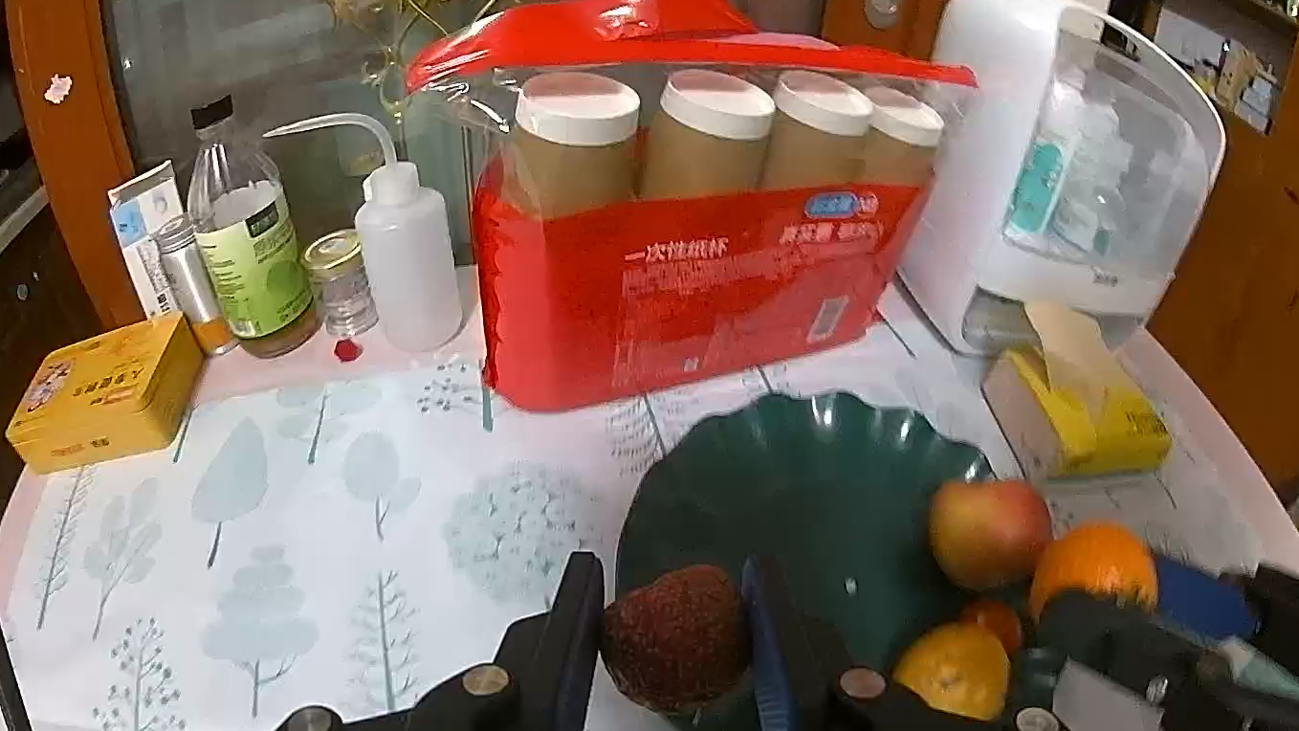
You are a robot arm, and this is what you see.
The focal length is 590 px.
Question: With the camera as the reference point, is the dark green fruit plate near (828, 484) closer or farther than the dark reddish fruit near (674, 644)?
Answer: farther

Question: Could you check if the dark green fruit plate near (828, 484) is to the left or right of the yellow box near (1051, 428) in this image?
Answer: left

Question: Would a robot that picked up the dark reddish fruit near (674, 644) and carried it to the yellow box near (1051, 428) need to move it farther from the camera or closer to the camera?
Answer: farther

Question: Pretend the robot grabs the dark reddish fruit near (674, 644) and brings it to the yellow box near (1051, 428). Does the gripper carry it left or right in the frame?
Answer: right

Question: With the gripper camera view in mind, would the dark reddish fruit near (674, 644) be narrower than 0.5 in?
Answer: nope

